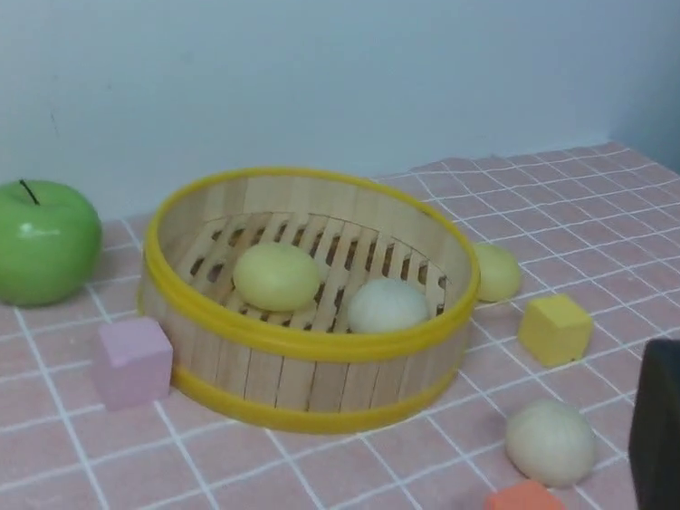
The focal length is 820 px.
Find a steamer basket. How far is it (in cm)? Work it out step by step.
Pixel: (294, 375)
Endpoints: (141, 279), (468, 323)
Apparent span = √((468 − 141)² + (323 − 279)²) = 330 px
Actual span ≈ 19.5 cm
Depth = focal length × actual span / apparent span = 820 × 19.5 / 330 = 48.5 cm
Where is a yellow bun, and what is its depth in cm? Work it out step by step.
Pixel: (274, 273)
Endpoints: (233, 277), (319, 277)
Apparent span = 319 − 233 = 86 px
Actual span ≈ 5.5 cm
Depth = focal length × actual span / apparent span = 820 × 5.5 / 86 = 52.4 cm
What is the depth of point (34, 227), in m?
0.48
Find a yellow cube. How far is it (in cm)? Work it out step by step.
Pixel: (556, 327)
Endpoints: (529, 303), (582, 356)
Apparent span = √((582 − 529)² + (356 − 303)²) = 75 px
Actual span ≈ 5.3 cm
Depth = focal length × actual span / apparent span = 820 × 5.3 / 75 = 57.9 cm
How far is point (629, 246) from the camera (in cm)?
76.6
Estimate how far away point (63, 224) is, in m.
0.49
